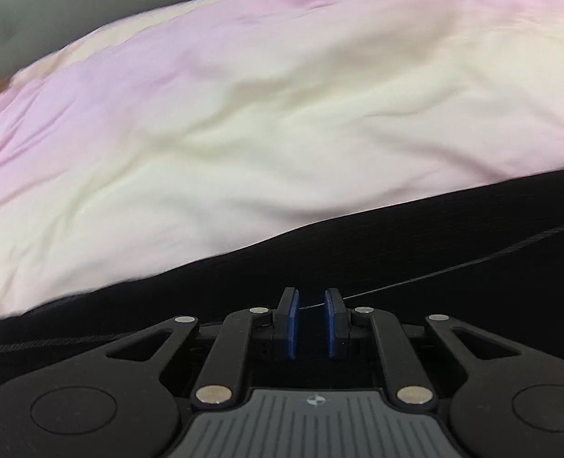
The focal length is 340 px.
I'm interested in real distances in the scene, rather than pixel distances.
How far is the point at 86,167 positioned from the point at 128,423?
1.225ft

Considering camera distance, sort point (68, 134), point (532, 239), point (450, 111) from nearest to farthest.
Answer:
point (532, 239), point (450, 111), point (68, 134)

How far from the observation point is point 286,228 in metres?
0.268

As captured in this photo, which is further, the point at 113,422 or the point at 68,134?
the point at 68,134

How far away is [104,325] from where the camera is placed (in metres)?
0.225

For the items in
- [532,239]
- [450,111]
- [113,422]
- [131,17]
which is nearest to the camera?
[113,422]

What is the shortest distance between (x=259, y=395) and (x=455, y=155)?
293 mm

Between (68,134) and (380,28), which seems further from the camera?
(68,134)

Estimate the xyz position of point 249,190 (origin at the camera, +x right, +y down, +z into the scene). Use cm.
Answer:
(-2.8, -3.3, 28.7)

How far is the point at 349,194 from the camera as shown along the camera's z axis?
0.274 metres

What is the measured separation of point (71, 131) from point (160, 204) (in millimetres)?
231

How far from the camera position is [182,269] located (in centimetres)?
23.2

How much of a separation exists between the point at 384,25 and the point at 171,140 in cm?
27.1

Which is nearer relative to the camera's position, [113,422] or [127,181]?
[113,422]

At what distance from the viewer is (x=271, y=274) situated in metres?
0.228

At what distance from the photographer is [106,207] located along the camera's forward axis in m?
0.309

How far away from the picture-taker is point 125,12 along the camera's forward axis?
61.1cm

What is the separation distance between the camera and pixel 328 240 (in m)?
0.233

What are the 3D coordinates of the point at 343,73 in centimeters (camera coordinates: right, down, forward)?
(6.3, -16.4, 32.6)

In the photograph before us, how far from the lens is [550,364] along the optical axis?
5.6 cm

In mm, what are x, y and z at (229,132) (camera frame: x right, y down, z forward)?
(-51, -92, 311)

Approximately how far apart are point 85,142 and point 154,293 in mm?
262

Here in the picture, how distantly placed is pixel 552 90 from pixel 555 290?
29.2 cm
